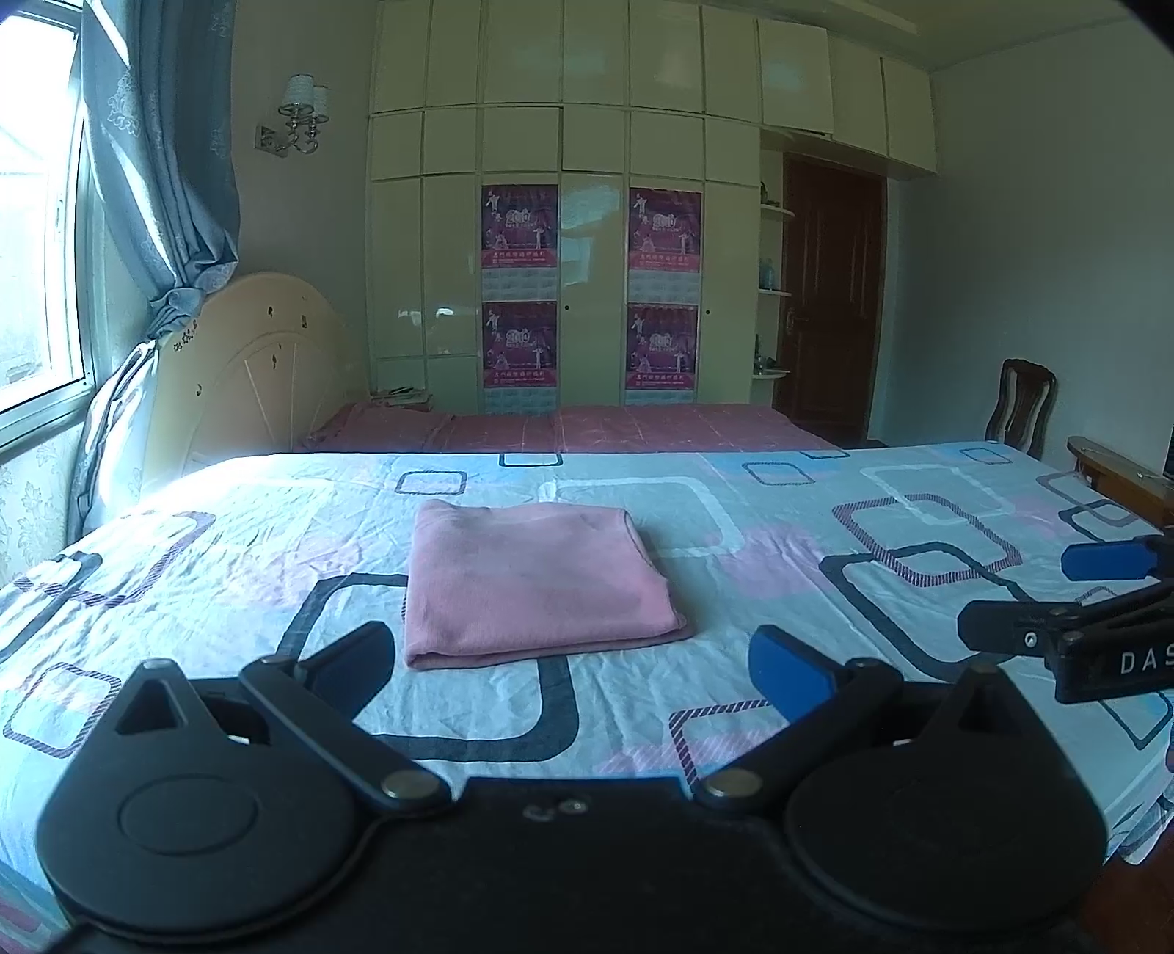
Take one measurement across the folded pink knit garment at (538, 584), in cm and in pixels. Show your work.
Physical size ≈ 24.6 cm
Edges: (407, 584), (668, 584)
Size in pixels = 668 - 407 = 261 px
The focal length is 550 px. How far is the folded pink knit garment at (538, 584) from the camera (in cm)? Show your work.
Distance from the camera = focal length × physical size / size in pixels = 550 × 24.6 / 261 = 51.8 cm
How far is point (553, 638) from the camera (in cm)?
45.1
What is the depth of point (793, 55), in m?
2.187
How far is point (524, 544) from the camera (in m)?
0.578
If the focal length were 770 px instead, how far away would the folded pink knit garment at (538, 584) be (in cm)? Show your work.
Distance from the camera = focal length × physical size / size in pixels = 770 × 24.6 / 261 = 72.6 cm
